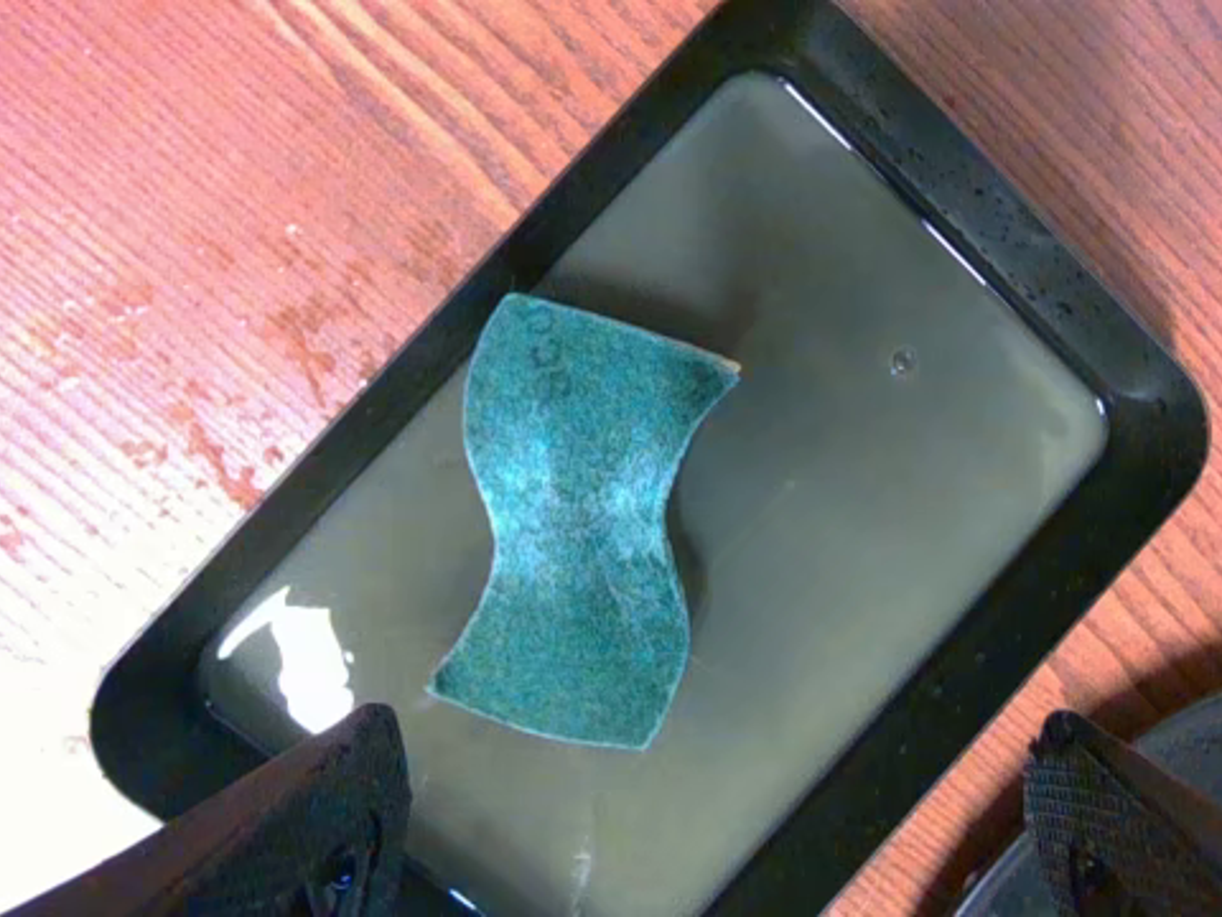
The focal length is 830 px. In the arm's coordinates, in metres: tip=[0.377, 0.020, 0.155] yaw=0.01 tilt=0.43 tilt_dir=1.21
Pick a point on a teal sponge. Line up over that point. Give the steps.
Teal sponge: at (579, 520)
Going straight down, the gripper lands at: (630, 552)
Error right in the picture ≈ -0.014 m
Error up in the picture ≈ 0.009 m
Picture right, in the arm's axes = (cos(yaw), sin(yaw)) = (cos(0.01), sin(0.01)) = (1.000, 0.010)
Picture up, in the arm's axes = (-sin(yaw), cos(yaw)) = (-0.010, 1.000)
Move = error right × picture right + error up × picture up = -0.014 × (1.000, 0.010) + 0.009 × (-0.010, 1.000) = (-0.014, 0.009) m
New position = tip + move = (0.377, 0.020) + (-0.014, 0.009) = (0.363, 0.029) m
Length of the move = √((-0.014)² + 0.009²) = 0.017 m
Lined up to begin with (within 0.02 m)? 0.017 < 0.02, so yes
